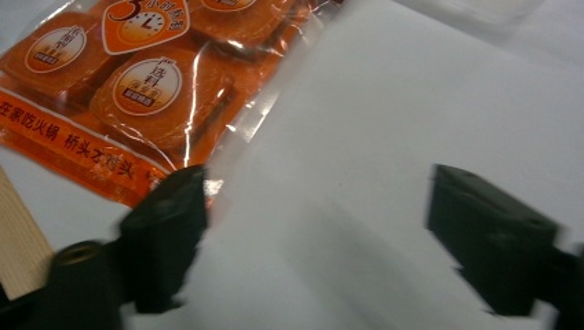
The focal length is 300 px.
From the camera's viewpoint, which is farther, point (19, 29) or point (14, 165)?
point (19, 29)

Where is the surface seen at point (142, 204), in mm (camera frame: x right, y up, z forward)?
(-35, -9, 70)

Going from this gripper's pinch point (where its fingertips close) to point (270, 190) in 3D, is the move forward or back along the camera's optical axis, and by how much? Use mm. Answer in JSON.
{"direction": "forward", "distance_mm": 39}

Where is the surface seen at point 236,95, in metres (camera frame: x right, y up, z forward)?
(-0.031, 0.038, 0.166)

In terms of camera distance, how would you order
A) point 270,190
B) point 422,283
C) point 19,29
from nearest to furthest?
1. point 422,283
2. point 270,190
3. point 19,29

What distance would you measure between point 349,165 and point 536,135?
0.102m

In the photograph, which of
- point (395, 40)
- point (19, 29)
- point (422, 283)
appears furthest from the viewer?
point (19, 29)

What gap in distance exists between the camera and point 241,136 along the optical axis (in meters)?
0.168

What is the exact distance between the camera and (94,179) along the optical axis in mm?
153

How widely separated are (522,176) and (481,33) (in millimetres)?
104

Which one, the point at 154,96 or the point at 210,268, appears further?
the point at 154,96

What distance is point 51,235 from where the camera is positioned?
0.475 feet

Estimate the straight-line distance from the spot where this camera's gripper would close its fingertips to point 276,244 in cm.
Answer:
4.3

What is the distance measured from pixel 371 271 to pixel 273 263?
4.3 centimetres

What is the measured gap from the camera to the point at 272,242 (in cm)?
13.9

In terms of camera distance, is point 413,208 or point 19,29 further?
point 19,29

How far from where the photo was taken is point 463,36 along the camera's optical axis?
194 mm

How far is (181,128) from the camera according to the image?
0.495ft

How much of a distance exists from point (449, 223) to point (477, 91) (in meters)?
0.127

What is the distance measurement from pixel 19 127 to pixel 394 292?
0.691 feet

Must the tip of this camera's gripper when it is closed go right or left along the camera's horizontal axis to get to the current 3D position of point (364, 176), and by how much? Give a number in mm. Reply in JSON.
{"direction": "right", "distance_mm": 28}

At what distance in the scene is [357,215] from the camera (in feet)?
0.468

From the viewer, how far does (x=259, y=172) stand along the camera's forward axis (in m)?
0.156

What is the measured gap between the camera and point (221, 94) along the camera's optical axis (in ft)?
0.530

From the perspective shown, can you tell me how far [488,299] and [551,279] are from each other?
0.013 m

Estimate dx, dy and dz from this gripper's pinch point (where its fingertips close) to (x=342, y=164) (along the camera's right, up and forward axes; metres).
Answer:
(0.017, 0.007, 0.043)

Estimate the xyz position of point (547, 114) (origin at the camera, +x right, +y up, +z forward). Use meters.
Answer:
(0.141, 0.028, 0.164)
